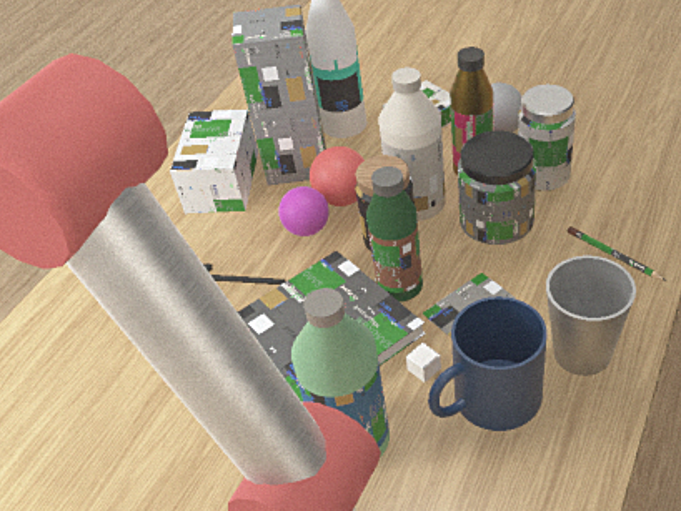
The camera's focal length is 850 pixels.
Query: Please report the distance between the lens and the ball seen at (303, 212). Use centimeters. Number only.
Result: 95.1
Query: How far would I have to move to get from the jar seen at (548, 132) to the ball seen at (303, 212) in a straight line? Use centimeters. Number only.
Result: 28.6
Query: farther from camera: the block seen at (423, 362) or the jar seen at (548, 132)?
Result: jar
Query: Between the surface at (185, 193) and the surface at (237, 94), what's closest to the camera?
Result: surface at (185, 193)
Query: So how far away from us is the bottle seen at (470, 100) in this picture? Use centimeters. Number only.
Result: 94.8
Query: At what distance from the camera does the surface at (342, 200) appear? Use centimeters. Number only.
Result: 98.8
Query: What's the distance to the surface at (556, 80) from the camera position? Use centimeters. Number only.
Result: 115.3
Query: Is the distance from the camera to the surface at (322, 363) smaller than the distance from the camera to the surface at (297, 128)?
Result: yes
